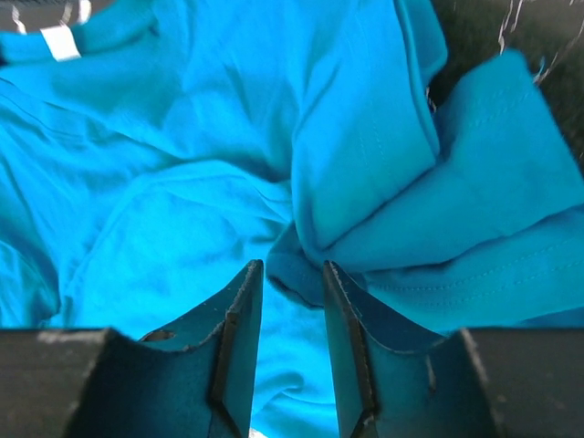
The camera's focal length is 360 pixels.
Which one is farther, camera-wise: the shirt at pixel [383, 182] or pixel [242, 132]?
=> pixel [242, 132]
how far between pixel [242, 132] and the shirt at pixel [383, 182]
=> 8.2 cm
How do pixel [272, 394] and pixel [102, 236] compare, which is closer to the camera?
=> pixel [272, 394]
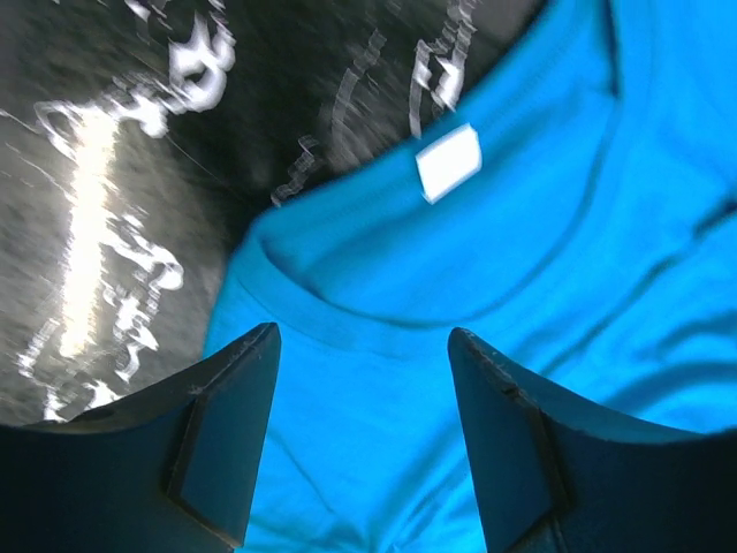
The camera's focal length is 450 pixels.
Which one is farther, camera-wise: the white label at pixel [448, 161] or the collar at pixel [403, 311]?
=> the collar
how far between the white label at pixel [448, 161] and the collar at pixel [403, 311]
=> 7.1 cm
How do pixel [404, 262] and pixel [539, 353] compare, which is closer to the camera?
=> pixel [404, 262]
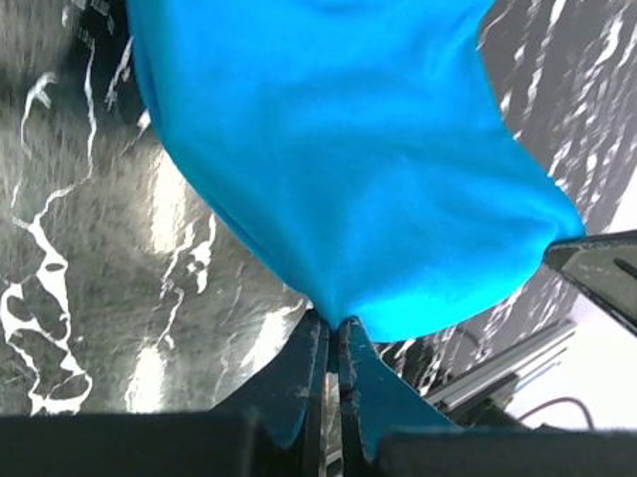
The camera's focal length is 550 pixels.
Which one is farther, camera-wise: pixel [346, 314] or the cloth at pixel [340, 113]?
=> the cloth at pixel [340, 113]
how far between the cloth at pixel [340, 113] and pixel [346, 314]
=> 11.0 cm
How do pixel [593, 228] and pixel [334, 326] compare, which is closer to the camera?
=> pixel [334, 326]
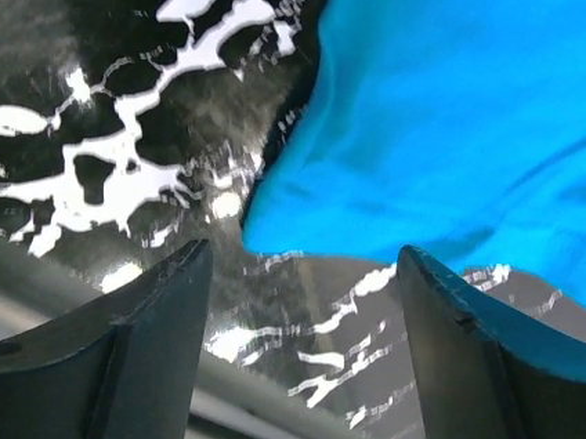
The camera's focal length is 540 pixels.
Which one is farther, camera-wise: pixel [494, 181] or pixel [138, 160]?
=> pixel [494, 181]
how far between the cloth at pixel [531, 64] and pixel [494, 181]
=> 3.9 cm
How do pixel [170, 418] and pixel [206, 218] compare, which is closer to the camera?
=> pixel [170, 418]
